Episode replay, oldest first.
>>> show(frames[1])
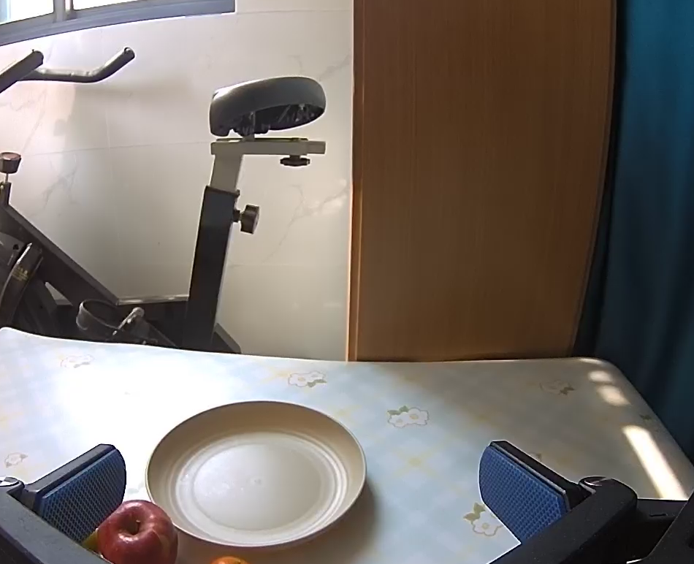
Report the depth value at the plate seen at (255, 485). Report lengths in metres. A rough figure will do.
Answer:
0.46 meters
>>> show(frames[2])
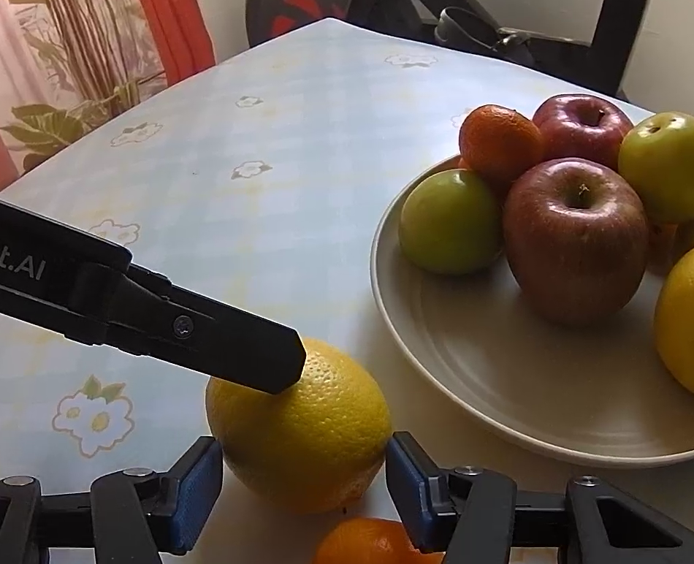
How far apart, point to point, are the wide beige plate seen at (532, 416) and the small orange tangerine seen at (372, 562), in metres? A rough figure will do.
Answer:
0.09 meters
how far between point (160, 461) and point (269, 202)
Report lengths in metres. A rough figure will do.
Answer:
0.17 meters
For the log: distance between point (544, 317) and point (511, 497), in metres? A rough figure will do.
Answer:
0.14 meters
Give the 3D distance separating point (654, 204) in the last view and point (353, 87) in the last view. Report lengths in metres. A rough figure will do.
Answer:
0.29 meters
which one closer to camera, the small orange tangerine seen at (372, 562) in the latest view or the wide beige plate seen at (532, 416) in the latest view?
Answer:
the small orange tangerine
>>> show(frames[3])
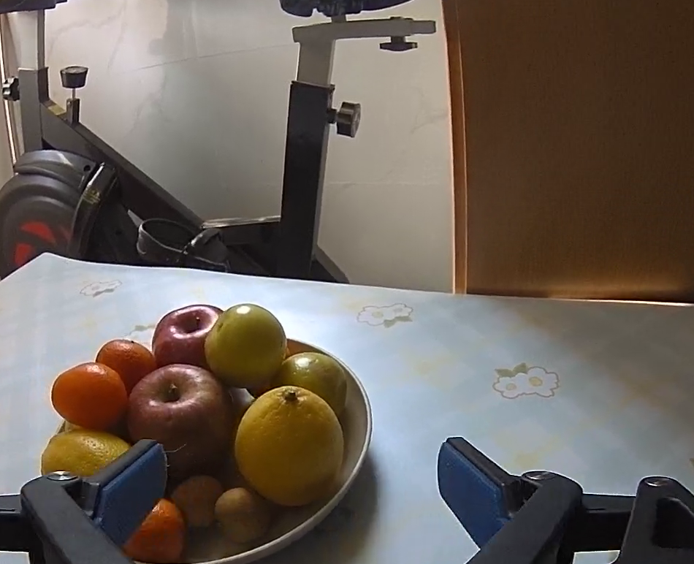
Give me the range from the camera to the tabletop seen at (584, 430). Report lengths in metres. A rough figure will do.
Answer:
0.30 meters
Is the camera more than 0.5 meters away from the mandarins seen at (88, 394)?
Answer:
no
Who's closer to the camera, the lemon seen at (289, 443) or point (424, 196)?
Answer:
the lemon seen at (289, 443)
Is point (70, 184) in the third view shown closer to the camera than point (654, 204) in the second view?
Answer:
no
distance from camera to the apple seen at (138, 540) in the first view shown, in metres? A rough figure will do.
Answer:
0.33 meters
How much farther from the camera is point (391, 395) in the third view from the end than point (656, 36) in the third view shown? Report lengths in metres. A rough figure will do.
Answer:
0.26 meters
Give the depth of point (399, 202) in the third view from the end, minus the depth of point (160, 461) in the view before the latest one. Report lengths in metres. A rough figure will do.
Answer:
0.44 meters
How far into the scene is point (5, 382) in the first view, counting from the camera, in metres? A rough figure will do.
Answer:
0.59 meters
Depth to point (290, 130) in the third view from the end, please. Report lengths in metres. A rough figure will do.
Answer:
1.04 meters
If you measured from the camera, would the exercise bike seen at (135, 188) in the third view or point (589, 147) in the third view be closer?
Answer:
point (589, 147) in the third view
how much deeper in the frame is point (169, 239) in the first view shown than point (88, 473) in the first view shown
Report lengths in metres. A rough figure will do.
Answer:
1.19 meters
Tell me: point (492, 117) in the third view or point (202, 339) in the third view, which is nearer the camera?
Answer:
point (202, 339) in the third view
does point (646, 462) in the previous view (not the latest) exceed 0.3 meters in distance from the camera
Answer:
no
